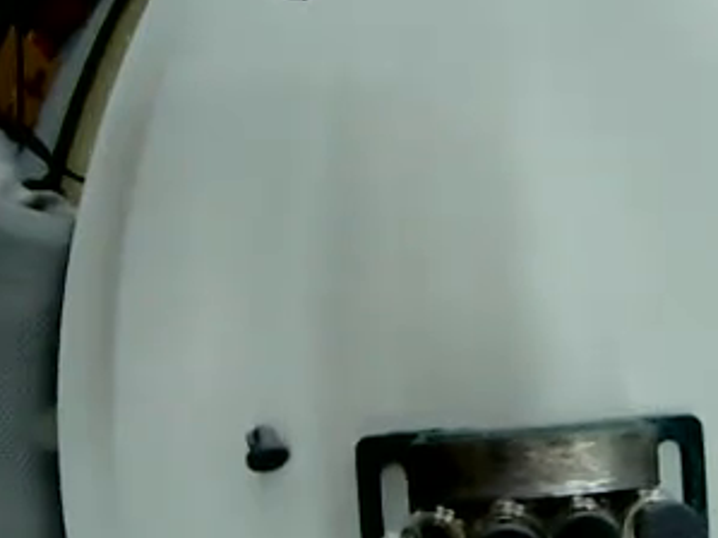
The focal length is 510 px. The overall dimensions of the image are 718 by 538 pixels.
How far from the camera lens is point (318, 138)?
0.249 m

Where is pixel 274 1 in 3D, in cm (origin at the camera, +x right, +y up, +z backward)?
(-6.5, 17.3, -29.9)

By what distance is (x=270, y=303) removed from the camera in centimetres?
22.8

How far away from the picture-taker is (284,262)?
9.15 inches

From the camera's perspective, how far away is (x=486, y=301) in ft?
0.656

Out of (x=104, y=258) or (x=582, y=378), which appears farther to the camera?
(x=104, y=258)

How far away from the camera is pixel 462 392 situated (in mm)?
192

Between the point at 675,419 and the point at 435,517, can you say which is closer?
the point at 435,517

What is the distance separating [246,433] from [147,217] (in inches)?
5.24

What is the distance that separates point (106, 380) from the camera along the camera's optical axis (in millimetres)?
247

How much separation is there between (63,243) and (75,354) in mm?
75

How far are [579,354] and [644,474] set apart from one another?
6.4 cm

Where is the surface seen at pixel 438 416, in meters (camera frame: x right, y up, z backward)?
(0.030, -0.058, -0.192)

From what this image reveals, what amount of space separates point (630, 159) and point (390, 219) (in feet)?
0.365

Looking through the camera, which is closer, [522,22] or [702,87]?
[702,87]

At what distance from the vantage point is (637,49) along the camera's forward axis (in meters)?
0.217

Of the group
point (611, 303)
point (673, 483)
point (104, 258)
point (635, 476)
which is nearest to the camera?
point (635, 476)

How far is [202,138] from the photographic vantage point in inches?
10.79

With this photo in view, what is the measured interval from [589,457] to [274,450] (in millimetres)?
125

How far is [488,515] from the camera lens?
0.429ft

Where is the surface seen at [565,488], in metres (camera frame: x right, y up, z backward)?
(0.059, -0.065, -0.131)

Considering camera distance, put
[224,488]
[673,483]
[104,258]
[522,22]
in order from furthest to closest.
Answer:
[104,258], [522,22], [224,488], [673,483]

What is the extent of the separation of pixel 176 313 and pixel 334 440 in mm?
104
